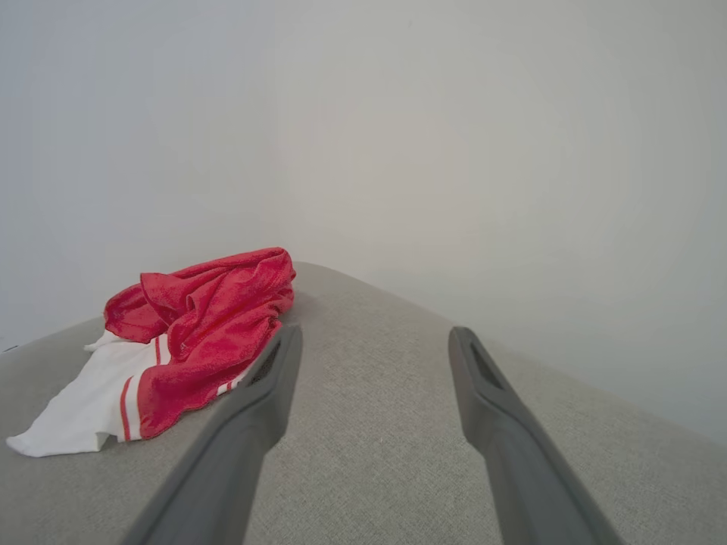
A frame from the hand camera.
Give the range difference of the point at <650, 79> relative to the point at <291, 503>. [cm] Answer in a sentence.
The extra depth of the point at <650, 79> over the point at <291, 503> is 15.8 centimetres.
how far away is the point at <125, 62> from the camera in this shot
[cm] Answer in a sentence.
The estimated depth of the point at <125, 62> from the camera is 71.9 centimetres.
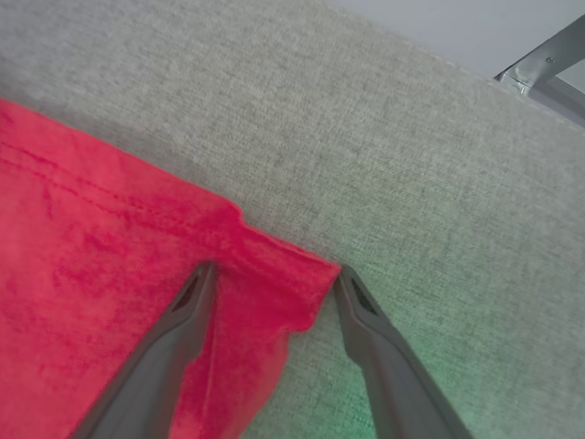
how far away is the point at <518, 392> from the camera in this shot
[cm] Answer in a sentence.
The estimated depth of the point at <518, 392> from the camera is 10.7 centimetres.
